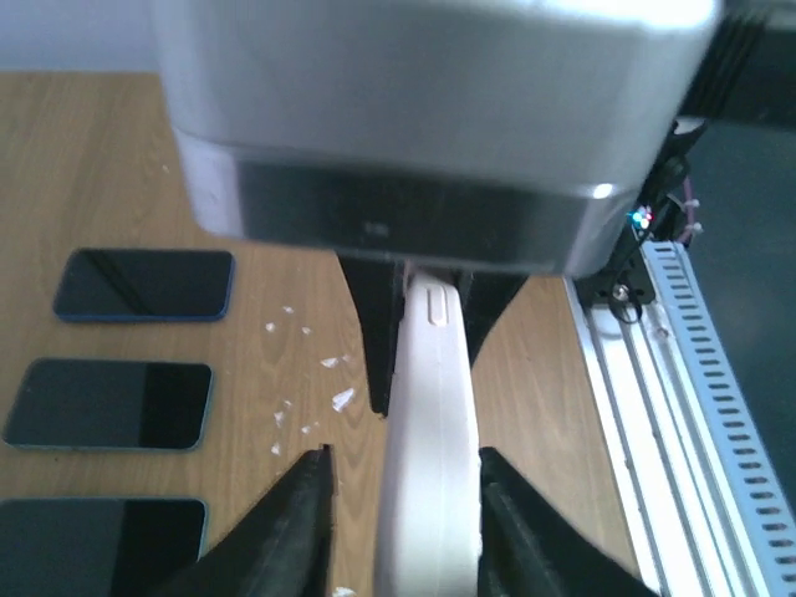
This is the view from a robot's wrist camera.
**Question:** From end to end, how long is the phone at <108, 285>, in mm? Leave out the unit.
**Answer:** 147

